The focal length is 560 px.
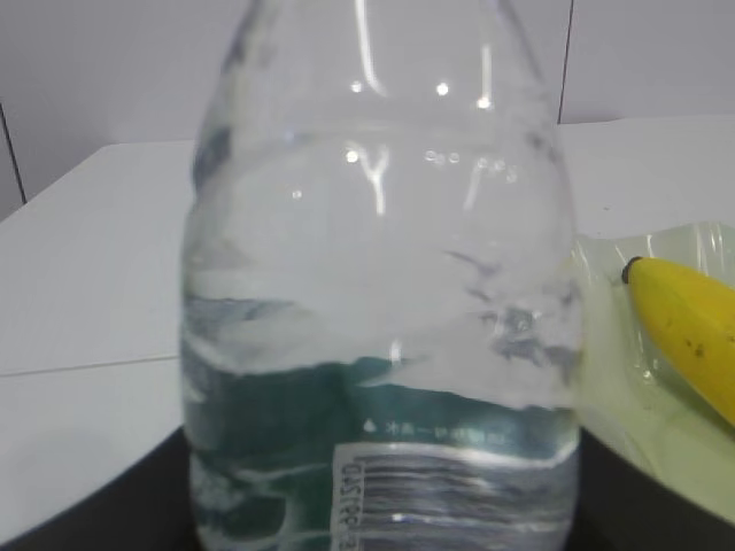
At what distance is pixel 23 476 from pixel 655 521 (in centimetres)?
18.3

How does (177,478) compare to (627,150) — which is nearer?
(177,478)

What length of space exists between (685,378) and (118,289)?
262 mm

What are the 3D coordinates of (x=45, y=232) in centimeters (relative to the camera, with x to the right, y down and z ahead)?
(-20.6, -1.5, 36.3)

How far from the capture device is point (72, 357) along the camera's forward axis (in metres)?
0.24

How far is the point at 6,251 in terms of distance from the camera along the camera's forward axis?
0.34m

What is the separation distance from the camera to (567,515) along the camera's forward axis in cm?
7.5

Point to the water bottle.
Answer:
[379, 230]

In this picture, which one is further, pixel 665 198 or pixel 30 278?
pixel 665 198

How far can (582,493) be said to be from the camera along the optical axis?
0.07 metres

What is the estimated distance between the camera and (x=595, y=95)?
0.88m

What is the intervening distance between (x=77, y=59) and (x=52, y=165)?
0.507ft

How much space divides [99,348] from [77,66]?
0.65m

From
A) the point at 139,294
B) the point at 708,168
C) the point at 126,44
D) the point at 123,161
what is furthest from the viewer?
the point at 126,44

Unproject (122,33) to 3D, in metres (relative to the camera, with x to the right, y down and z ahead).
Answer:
(-0.324, -0.293, 0.751)

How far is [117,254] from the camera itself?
33.1 cm

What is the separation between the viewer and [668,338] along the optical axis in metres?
0.23

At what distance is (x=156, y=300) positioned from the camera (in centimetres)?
28.0
